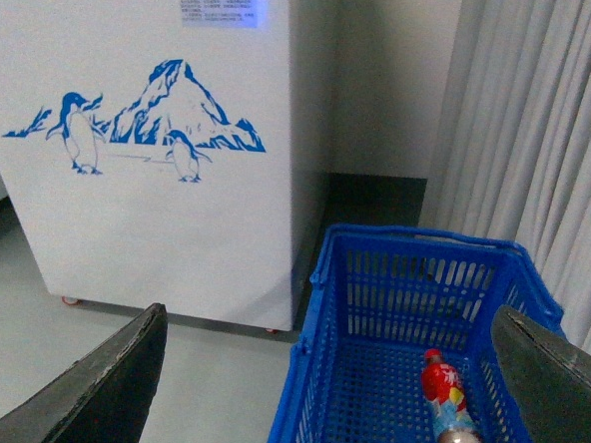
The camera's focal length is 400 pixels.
estimated 3D distance, pixel (x=586, y=263) to pixel (x=28, y=154) = 80 centimeters
depth at pixel (x=221, y=314) = 74 centimeters
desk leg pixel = no desk leg visible
